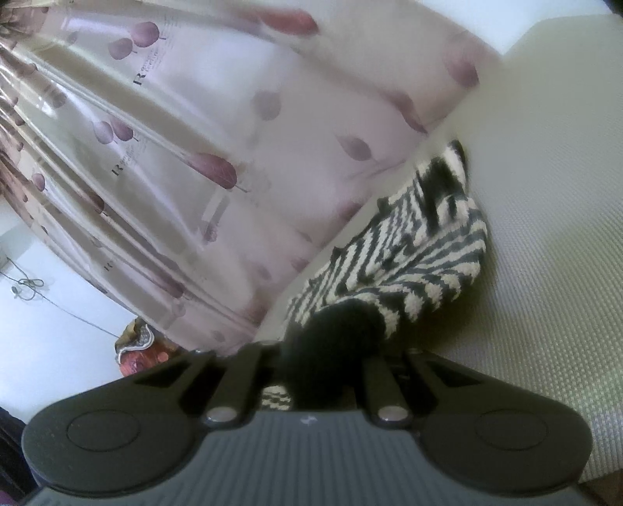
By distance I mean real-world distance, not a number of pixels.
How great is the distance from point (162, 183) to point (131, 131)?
0.740ft

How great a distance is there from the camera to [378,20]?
1.375 feet

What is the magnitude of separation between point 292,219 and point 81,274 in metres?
1.44

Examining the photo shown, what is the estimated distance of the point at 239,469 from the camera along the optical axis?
4.1 centimetres

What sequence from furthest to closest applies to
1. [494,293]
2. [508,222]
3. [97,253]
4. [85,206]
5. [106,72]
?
[97,253] → [85,206] → [106,72] → [508,222] → [494,293]

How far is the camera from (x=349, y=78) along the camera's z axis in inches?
20.19

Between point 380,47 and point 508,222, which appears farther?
point 380,47

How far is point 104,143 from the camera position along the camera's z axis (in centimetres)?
82.1

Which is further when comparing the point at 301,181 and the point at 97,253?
the point at 97,253

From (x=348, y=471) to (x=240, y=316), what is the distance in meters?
1.05

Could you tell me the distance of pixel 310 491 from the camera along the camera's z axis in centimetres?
3.6

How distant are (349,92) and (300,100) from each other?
0.11 m

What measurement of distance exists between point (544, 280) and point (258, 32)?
61.7 cm

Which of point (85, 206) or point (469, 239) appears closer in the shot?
point (469, 239)

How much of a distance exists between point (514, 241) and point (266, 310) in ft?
3.09

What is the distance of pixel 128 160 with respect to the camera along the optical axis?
0.84 metres

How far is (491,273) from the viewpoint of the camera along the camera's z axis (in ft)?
0.64

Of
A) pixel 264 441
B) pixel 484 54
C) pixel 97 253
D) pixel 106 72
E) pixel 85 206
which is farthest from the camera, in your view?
pixel 97 253

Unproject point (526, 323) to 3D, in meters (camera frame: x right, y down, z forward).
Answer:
(0.139, 0.042, 0.142)

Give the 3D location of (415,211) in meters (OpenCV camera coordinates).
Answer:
(0.131, -0.056, 0.331)

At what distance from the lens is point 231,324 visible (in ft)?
3.59

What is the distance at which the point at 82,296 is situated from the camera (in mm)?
1427

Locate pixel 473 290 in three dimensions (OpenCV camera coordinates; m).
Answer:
(0.133, 0.026, 0.205)
